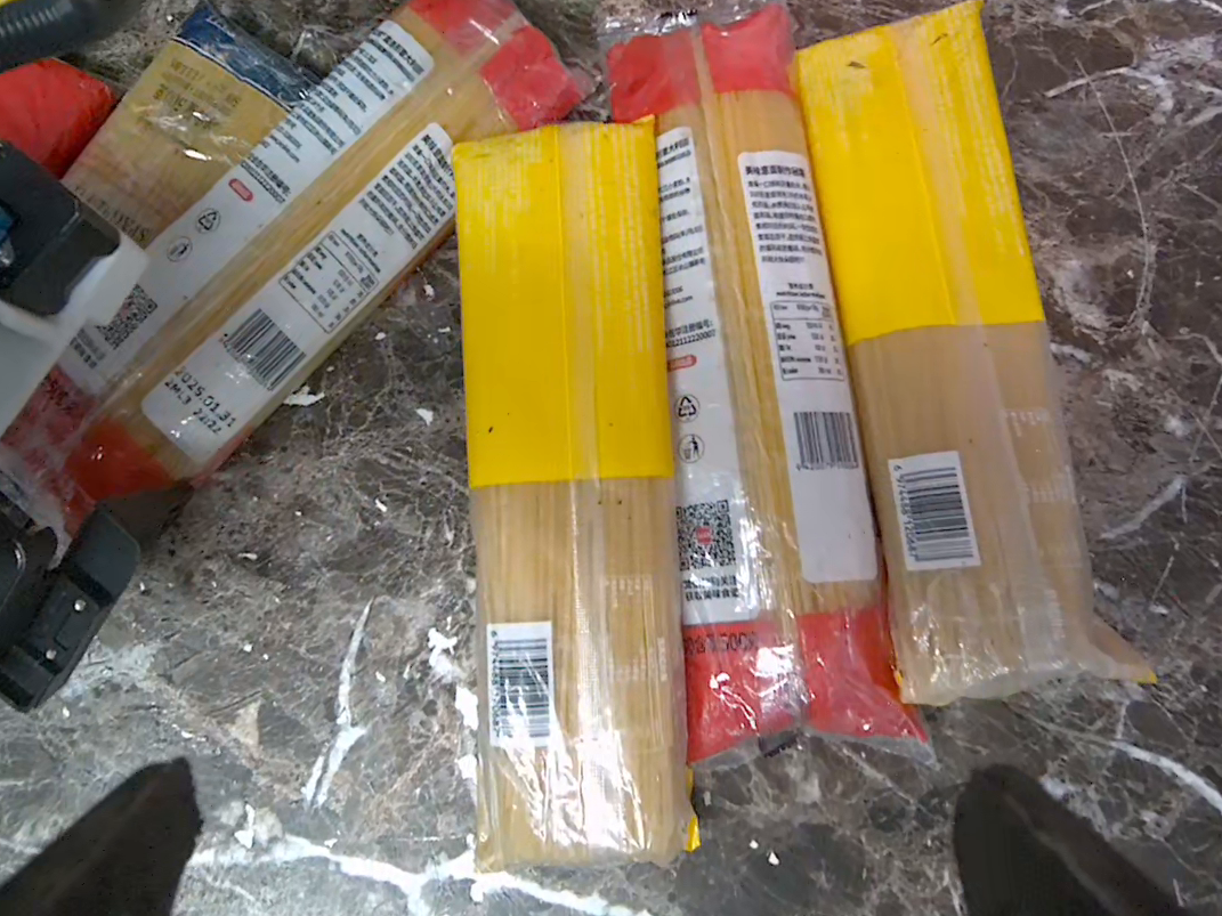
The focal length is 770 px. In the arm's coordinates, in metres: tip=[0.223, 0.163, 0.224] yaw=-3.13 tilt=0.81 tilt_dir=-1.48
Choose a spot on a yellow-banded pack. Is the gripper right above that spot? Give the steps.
Yellow-banded pack: pixel (568, 491)
Spot straight below the gripper: (606, 708)
Gap right in the picture ≈ -0.013 m
Gap up in the picture ≈ 0.069 m
Picture right, in the arm's axes = (cos(yaw), sin(yaw)) = (cos(-3.13), sin(-3.13)) = (-1.000, -0.012)
Picture up, in the arm's axes = (-sin(yaw), cos(yaw)) = (0.012, -1.000)
Move = gap right · picture right + gap up · picture up = -0.013 · (-1.000, -0.012) + 0.069 · (0.012, -1.000) = (0.014, -0.069) m
New position = tip + move = (0.223, 0.163) + (0.014, -0.069) = (0.237, 0.094) m
Distance to move = √(0.014² + (-0.069)²) = 0.070 m
Lined up (within 0.02 m)? 0.070 ≥ 0.02, so no
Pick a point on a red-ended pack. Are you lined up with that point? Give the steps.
Red-ended pack: pixel (291, 299)
Spot straight below the gripper: (606, 708)
Gap right in the picture ≈ -0.123 m
Gap up in the picture ≈ 0.142 m
Picture right, in the arm's axes = (cos(yaw), sin(yaw)) = (cos(-3.13), sin(-3.13)) = (-1.000, -0.012)
Picture up, in the arm's axes = (-sin(yaw), cos(yaw)) = (0.012, -1.000)
Move = gap right · picture right + gap up · picture up = -0.123 · (-1.000, -0.012) + 0.142 · (0.012, -1.000) = (0.125, -0.141) m
New position = tip + move = (0.223, 0.163) + (0.125, -0.141) = (0.348, 0.022) m
Distance to move = √(0.125² + (-0.141)²) = 0.188 m
Lined up (within 0.02 m)? 0.188 ≥ 0.02, so no
